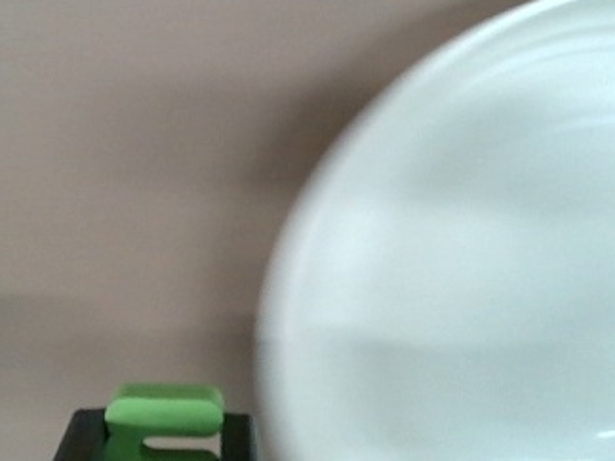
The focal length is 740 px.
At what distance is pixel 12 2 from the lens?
0.190m

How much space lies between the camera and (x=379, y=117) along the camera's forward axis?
0.613 feet

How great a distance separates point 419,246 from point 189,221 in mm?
68

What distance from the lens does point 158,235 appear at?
0.713 feet

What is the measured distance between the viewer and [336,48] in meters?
0.205

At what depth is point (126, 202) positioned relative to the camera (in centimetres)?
21.3

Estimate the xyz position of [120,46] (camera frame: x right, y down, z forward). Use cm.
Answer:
(-5.2, -5.1, 19.8)

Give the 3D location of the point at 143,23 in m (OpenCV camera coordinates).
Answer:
(-0.045, -0.057, 0.197)

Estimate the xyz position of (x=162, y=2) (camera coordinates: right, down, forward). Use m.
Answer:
(-0.039, -0.062, 0.195)

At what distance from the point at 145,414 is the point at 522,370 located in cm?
13.5

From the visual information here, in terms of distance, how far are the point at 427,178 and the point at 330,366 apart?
0.063 meters

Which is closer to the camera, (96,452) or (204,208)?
(96,452)

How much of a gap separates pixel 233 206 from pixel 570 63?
0.101 meters

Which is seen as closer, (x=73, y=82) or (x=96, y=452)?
(x=96, y=452)

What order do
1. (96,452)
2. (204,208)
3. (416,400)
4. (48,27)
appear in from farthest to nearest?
(416,400), (204,208), (48,27), (96,452)

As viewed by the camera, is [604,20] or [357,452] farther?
[357,452]

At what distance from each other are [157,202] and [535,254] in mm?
113

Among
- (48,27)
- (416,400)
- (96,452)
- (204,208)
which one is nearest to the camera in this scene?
(96,452)

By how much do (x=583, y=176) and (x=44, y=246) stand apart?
6.26 inches

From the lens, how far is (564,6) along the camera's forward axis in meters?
0.186

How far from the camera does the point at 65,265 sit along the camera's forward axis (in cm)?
21.7

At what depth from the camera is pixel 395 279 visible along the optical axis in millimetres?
223

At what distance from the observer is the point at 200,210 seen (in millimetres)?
216
